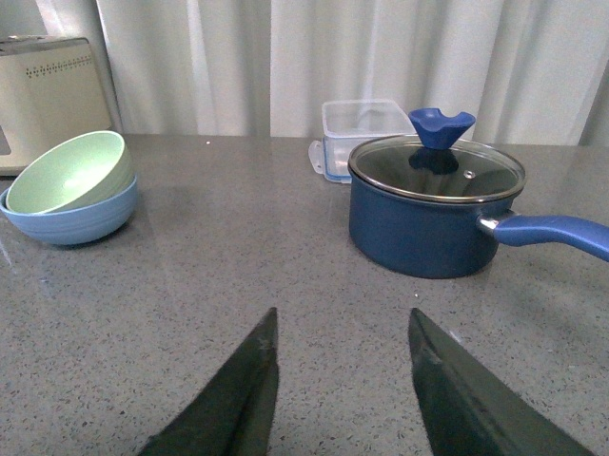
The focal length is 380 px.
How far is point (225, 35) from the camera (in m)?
0.66
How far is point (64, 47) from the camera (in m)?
0.59
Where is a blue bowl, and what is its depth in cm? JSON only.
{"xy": [81, 225], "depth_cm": 37.1}
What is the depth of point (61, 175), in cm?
43.4
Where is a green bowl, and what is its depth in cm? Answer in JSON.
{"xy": [86, 170], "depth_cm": 44.7}
